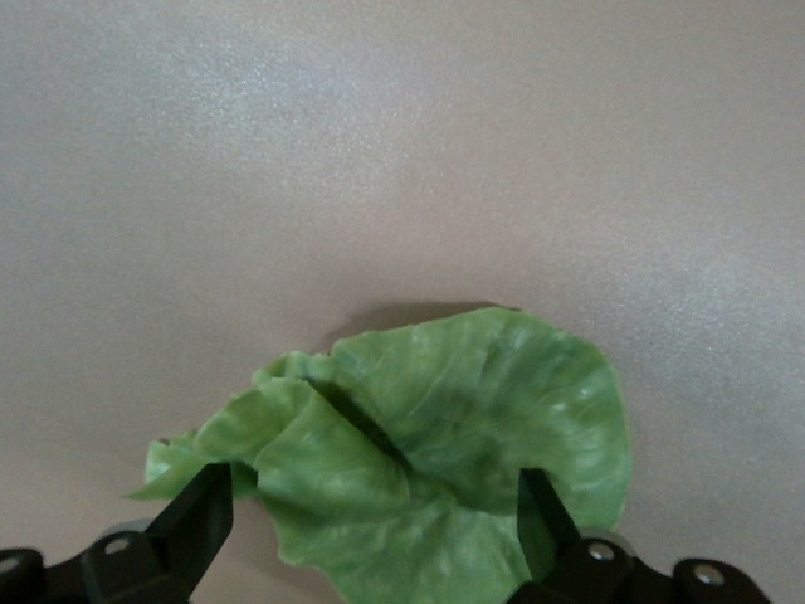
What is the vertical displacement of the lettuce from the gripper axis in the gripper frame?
0.9 in up
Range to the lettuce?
5.7 in
